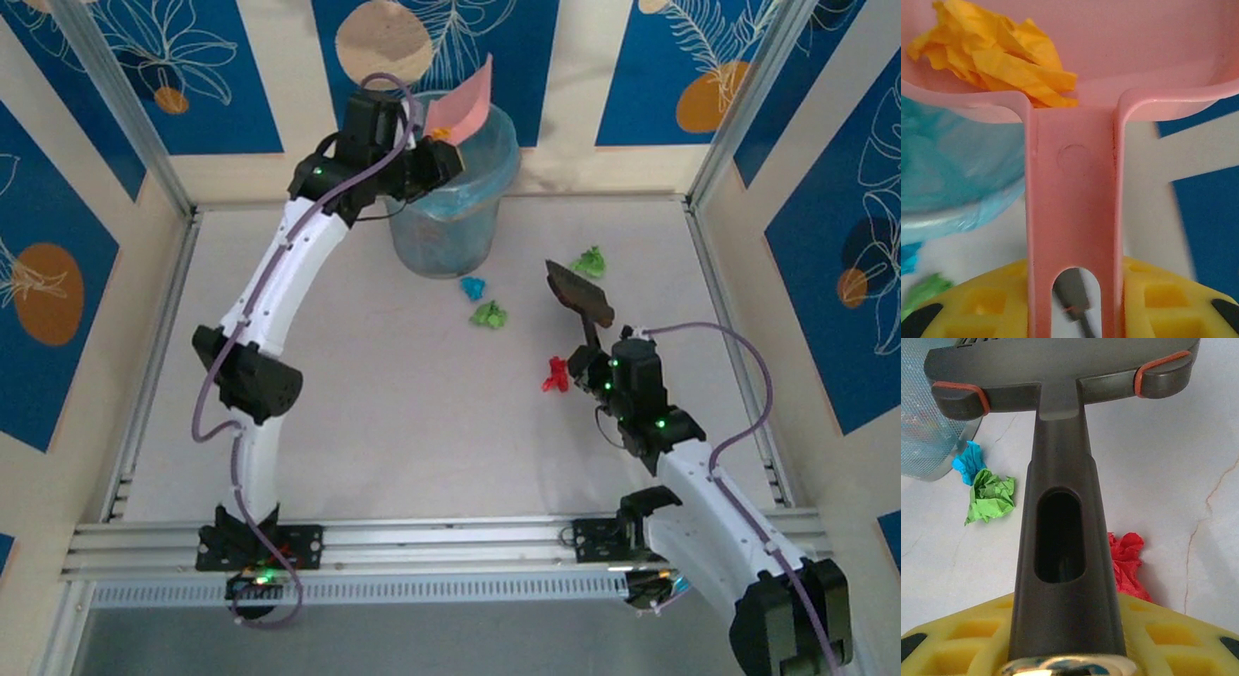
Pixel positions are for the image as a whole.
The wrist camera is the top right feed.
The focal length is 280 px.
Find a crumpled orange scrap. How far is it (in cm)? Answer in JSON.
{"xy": [997, 57], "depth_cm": 10.1}
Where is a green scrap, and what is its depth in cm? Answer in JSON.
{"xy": [926, 292], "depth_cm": 34.5}
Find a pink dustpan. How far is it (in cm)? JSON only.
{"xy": [1073, 203], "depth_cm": 7.5}
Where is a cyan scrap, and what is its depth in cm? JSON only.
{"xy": [902, 256], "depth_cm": 34.1}
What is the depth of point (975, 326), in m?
0.061
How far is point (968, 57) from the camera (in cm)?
10.5
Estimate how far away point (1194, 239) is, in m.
0.648
